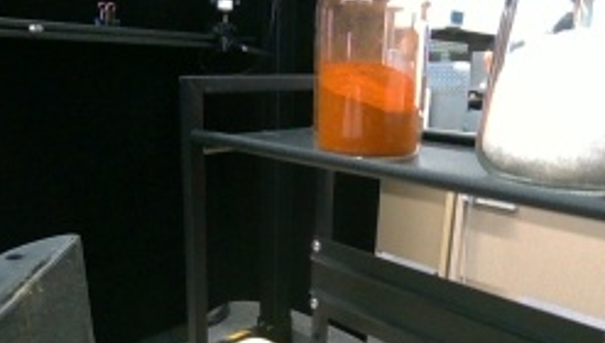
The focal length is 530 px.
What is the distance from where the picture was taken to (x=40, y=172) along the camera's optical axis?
1273 mm

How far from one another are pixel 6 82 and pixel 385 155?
3.848 feet

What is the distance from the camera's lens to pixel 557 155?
0.626 ft

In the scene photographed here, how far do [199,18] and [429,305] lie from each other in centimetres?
132.3

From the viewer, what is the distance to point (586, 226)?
58.08 inches

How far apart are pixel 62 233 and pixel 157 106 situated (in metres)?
0.424

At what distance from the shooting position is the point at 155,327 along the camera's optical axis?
159.1cm

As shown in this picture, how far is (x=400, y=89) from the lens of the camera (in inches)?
10.12

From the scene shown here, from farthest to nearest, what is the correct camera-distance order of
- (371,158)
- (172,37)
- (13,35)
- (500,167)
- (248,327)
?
(248,327)
(172,37)
(13,35)
(371,158)
(500,167)

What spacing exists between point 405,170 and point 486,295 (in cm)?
14.2

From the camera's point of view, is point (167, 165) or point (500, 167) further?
point (167, 165)

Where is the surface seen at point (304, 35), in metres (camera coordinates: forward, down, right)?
(1.488, -0.368, 0.006)

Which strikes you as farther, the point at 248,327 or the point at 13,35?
the point at 248,327

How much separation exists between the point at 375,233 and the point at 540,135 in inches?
46.76

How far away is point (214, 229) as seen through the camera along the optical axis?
1.692m

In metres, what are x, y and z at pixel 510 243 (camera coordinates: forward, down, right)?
(1.624, 0.223, 0.637)

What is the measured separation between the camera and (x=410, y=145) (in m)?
0.267

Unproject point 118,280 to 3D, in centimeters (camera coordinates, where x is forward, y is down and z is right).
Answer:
(147.7, 30.8, -51.9)

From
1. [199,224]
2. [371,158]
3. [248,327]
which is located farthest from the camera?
[248,327]

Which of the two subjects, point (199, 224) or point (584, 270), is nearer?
point (199, 224)

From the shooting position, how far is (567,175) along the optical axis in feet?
0.629

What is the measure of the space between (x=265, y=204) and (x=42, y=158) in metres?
0.613

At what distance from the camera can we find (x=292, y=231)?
157.8 centimetres
